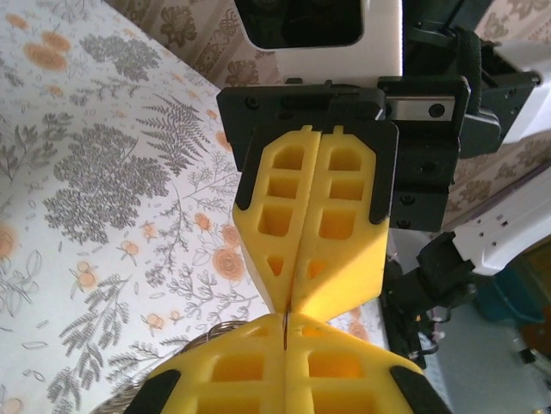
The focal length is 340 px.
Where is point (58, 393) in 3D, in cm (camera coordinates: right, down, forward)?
(-13.8, 11.6, 20.8)

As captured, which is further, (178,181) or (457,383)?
(457,383)

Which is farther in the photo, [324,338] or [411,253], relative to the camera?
[411,253]

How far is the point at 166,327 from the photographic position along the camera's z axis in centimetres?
27.8

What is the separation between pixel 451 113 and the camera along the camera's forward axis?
0.432 ft

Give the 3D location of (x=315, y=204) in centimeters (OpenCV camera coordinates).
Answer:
(1.2, -0.1, 10.5)

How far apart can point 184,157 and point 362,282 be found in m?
0.36

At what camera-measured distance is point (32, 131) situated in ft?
1.00

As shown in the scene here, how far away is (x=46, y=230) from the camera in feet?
0.86

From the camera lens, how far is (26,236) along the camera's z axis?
0.25 meters

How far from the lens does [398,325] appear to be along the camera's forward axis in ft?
1.61

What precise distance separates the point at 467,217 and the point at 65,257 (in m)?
0.84

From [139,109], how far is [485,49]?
1.219ft

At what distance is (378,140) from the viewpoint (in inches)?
4.46

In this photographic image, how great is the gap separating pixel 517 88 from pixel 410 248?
56.0cm

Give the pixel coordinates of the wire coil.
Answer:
(211,332)

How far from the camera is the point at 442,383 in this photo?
492 mm

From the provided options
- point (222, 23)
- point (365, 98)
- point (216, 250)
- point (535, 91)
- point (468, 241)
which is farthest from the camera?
point (222, 23)
